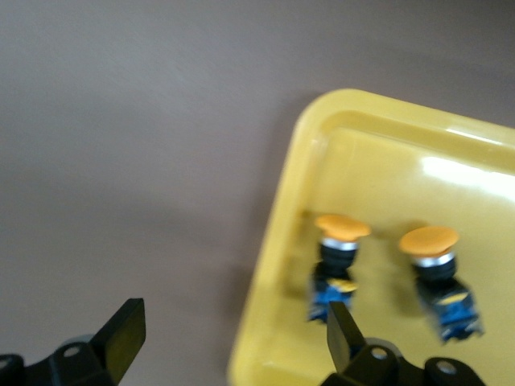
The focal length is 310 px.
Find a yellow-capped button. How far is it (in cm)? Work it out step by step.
Pixel: (339, 227)
Endpoints: (315, 220), (366, 235)
Apparent size = sqrt((366 - 315)**2 + (235 - 220)**2) = 53 px
True size ~ 3.8 cm
Distance = focal length * true size / apparent size = 310 * 3.8 / 53 = 22.2 cm
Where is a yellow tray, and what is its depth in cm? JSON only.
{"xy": [401, 166], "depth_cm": 24.0}
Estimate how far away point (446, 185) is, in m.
0.240
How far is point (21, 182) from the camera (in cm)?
27.3
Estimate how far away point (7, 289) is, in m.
0.292
